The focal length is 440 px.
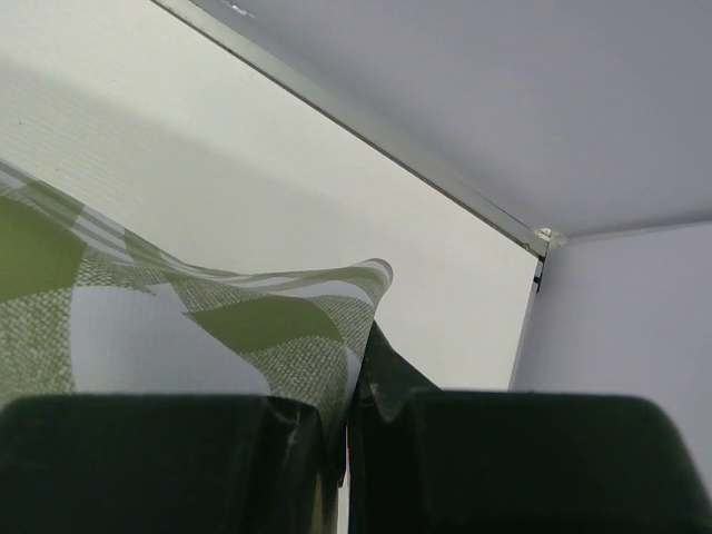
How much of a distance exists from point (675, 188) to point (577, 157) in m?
0.095

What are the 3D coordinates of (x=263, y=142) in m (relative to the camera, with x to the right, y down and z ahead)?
(-0.076, -0.105, 0.369)

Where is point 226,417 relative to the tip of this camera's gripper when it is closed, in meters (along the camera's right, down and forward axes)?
(-0.007, -0.008, -0.117)

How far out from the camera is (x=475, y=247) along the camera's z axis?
1.591 ft

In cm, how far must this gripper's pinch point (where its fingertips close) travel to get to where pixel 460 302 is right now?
34.1

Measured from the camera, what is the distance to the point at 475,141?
17.00 inches

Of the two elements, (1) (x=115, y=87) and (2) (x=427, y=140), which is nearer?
(1) (x=115, y=87)

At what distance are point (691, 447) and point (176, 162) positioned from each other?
0.480 metres

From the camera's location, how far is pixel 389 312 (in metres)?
0.424

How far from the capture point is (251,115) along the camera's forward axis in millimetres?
365

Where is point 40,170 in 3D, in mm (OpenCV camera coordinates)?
(-209, -65, 290)

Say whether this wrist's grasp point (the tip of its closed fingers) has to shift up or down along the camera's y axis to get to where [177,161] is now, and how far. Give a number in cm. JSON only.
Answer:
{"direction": "up", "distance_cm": 10.0}

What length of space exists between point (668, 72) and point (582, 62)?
0.054m

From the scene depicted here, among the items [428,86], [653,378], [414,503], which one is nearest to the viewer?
[414,503]

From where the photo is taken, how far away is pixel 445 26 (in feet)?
1.040

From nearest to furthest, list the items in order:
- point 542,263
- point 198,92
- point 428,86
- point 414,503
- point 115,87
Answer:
point 414,503, point 115,87, point 198,92, point 428,86, point 542,263

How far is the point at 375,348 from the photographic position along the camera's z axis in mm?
103

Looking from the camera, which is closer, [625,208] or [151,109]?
[151,109]

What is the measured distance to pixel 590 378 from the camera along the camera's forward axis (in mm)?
463

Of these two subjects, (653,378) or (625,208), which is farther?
(625,208)

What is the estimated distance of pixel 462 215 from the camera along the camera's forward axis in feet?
1.573

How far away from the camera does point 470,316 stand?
47.5 cm

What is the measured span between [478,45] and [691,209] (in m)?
0.281

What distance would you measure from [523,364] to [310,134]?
370mm

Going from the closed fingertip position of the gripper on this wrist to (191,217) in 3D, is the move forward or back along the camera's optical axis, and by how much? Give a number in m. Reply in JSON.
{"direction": "forward", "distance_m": 0.188}

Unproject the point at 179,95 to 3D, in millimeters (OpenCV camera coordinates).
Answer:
(-135, -134, 337)

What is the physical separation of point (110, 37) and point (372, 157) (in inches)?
9.11
